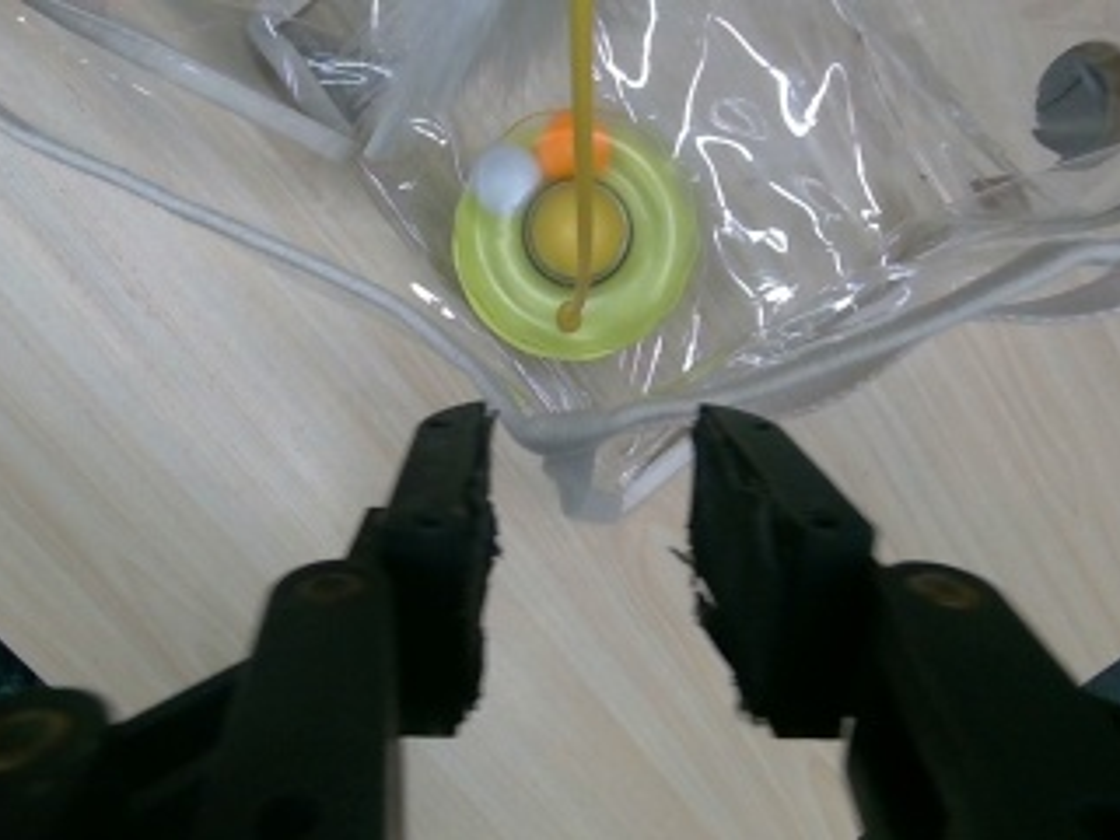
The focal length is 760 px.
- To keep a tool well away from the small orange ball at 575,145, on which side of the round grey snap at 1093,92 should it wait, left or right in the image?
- right
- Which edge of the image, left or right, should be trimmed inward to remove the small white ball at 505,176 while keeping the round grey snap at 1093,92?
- left
